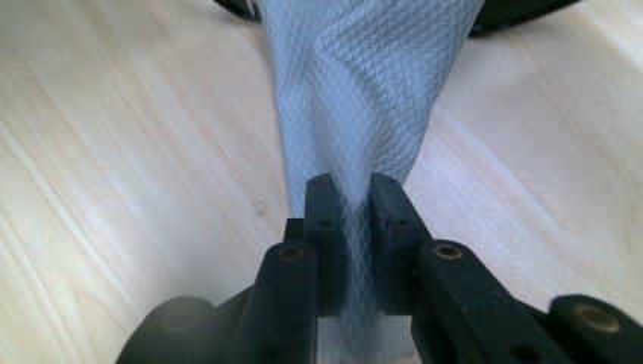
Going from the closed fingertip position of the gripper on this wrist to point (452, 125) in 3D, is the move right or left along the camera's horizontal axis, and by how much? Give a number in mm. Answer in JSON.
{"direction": "right", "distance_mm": 41}

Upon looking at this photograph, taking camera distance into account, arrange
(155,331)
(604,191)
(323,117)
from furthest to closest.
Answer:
(604,191) → (323,117) → (155,331)

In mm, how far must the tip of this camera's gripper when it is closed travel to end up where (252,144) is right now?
46

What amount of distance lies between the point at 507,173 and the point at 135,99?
152mm

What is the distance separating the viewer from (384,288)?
0.08m

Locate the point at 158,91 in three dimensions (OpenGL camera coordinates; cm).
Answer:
(-6.9, 3.8, -13.8)

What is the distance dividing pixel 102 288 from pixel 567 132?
19.0cm

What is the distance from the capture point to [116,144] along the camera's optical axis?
138 mm

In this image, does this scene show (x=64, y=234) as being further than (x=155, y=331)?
Yes

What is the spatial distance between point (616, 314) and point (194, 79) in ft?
0.48

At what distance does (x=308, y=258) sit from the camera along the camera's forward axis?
6.5 centimetres

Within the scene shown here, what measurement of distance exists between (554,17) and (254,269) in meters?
0.15

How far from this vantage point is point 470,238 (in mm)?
120

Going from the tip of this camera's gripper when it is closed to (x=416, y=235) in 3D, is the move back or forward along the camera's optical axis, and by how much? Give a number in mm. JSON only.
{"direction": "back", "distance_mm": 39}

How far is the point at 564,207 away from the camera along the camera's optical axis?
0.12 metres

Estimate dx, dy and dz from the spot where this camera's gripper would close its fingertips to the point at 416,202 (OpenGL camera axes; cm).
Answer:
(2.7, -0.1, -1.1)

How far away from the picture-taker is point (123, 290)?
13.1 centimetres

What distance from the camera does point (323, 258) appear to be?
0.07 meters

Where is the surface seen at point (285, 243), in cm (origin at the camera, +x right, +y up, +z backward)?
(-0.7, -1.3, -6.9)

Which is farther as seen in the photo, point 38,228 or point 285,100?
point 38,228

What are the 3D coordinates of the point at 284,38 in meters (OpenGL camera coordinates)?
(-0.012, 0.046, -0.105)

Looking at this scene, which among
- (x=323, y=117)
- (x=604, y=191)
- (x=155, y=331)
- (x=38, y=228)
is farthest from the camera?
(x=38, y=228)

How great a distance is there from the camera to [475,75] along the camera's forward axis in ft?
0.41

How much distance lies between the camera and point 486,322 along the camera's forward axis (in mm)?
50

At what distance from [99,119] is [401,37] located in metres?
0.13

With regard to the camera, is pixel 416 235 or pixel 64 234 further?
pixel 64 234

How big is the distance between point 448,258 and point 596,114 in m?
0.10
